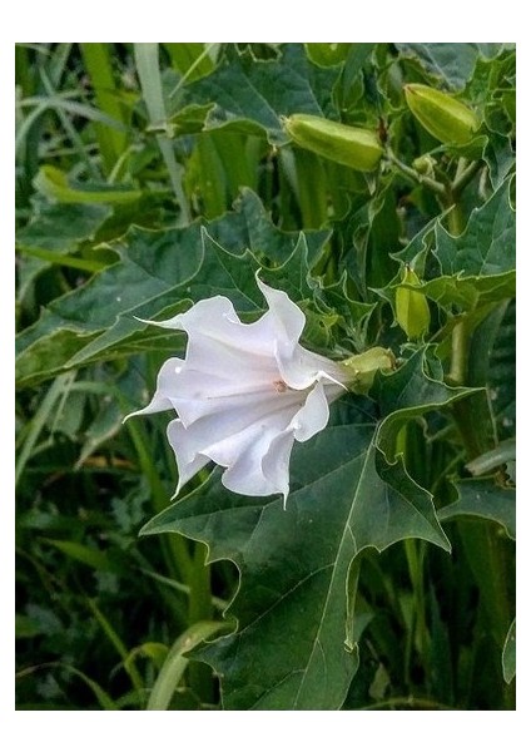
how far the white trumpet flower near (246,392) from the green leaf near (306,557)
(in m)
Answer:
Around 0.076 meters, point to point.
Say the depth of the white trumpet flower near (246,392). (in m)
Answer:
It's 0.549 meters away.
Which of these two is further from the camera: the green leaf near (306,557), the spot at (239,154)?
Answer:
The spot at (239,154) is deeper.
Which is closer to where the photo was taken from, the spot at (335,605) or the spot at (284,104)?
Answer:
Going with the spot at (335,605).
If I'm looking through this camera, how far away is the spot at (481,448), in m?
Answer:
Roughly 0.654 meters.
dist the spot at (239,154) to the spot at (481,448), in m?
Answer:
roughly 0.213 meters
